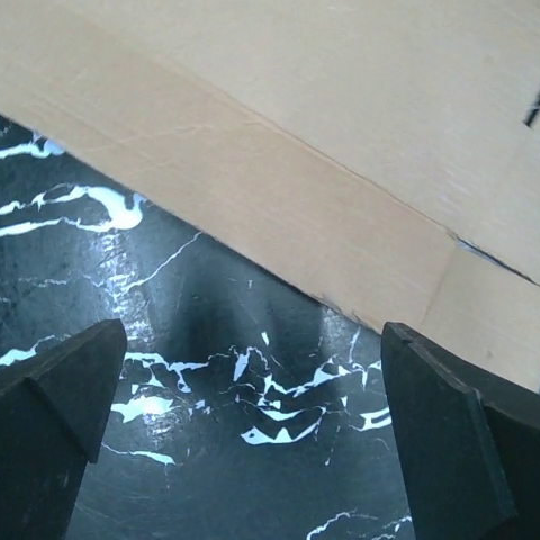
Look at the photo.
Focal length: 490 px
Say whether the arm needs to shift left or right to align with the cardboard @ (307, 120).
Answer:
right
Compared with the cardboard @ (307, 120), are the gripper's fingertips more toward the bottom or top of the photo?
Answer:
bottom
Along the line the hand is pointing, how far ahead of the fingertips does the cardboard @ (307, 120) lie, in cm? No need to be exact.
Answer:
11
